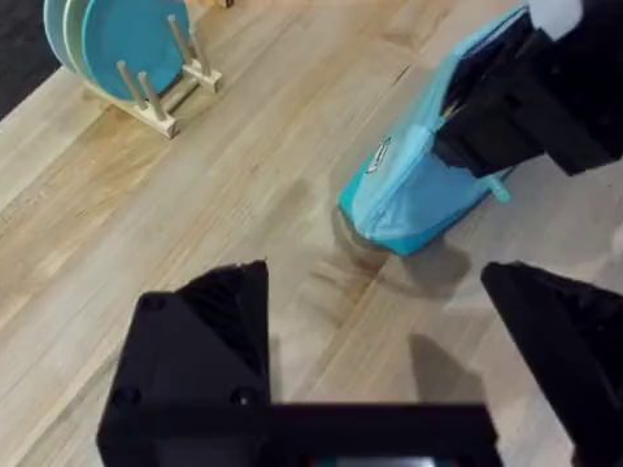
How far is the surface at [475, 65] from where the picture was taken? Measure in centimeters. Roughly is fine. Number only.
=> 36
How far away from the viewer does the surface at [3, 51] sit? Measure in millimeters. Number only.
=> 1679
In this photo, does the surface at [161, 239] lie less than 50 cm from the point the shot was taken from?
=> yep
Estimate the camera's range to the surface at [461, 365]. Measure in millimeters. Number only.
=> 360
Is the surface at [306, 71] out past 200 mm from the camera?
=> yep
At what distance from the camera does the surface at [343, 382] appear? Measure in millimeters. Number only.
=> 355
